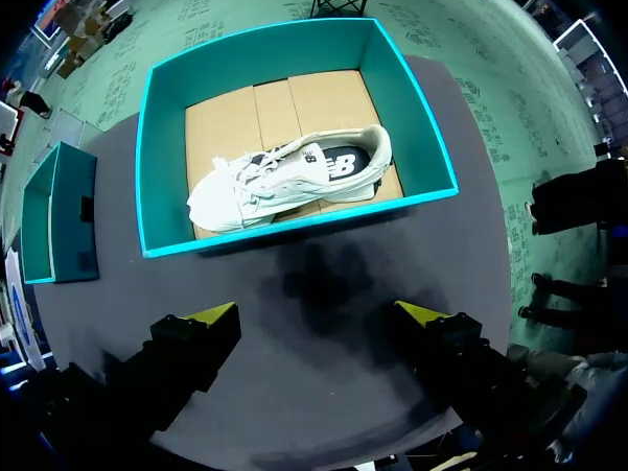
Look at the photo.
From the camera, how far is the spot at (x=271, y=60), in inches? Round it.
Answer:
~11 inches
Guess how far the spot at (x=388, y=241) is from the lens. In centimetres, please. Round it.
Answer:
~35 centimetres
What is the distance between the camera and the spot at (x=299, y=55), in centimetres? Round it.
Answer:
~29 centimetres
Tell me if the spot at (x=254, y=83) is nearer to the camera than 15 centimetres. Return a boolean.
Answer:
False
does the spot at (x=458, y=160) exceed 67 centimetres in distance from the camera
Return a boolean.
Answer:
False
